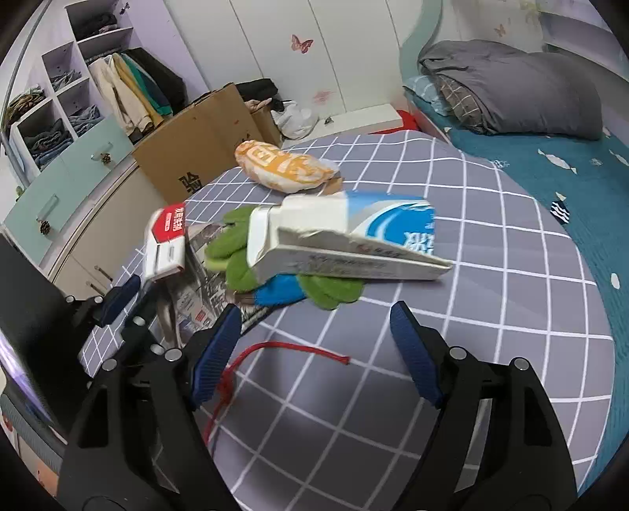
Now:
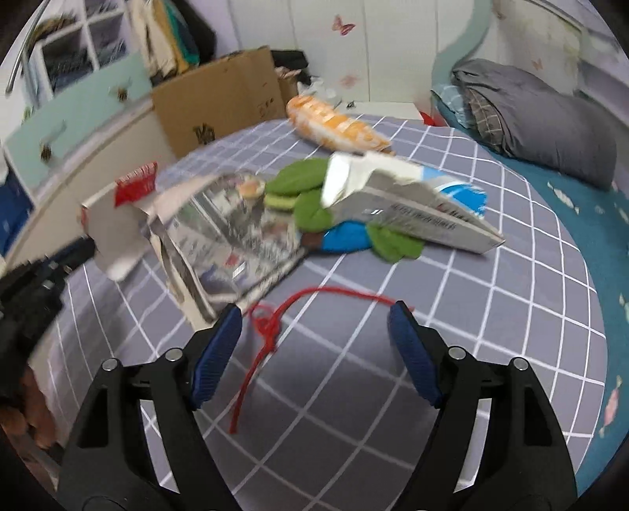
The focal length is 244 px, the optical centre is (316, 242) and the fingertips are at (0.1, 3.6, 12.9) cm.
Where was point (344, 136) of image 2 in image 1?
[285, 177]
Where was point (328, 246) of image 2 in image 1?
[263, 302]
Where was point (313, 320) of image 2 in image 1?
[261, 374]
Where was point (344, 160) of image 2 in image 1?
[263, 215]
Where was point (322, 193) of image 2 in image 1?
[247, 253]
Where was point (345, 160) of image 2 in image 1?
[263, 215]
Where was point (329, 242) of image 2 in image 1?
[263, 298]
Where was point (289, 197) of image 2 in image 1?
[224, 258]
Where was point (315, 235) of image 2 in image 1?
[248, 293]
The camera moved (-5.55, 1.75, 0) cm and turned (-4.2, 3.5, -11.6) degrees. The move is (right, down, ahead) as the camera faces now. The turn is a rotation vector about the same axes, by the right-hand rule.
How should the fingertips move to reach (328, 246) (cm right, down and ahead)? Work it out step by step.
Same point in image 1: (263, 302)
Lens distortion: small
Corrected for the turn = (263, 302) rotated by (4.2, -3.5, 11.6) degrees = (239, 271)
Parallax in x = 239 − 328 = -89 px
Pixels from centre = 239 − 316 = -77 px
Depth = (focal length × move right − pixels from centre × move ahead) / parallax = (244 × (-5.55) − (-77) × 0) / (-89) = (-1354.2 − 0) / (-89) = -1354.2 / (-89) = 15.2 cm
Right of the camera = (x − centre x) × depth / focal length = (328 − 316) × 15.2 / 244 = 0.7 cm
Down from the camera = (y − centre y) × depth / focal length = (246 − 242) × 15.2 / 244 = 0.2 cm
Offset = (right, down, depth) − fingertips = (0.7, 0.2, 15.2) − (0.1, 3.6, 12.9) = (0.6, -3.4, 2.3) cm
Is that point where the fingertips would close? no
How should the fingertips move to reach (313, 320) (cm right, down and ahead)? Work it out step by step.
Same point in image 1: (261, 374)
Lens distortion: too large to triangulate
Estimated depth ≈ 13.3 cm
Right of the camera ≈ -0.2 cm
Down from the camera ≈ 4.4 cm
Offset = (right, down, depth) − fingertips = (-0.2, 4.4, 13.3) − (0.1, 3.6, 12.9) = (-0.3, 0.8, 0.4) cm
Is that point where the fingertips would close? yes
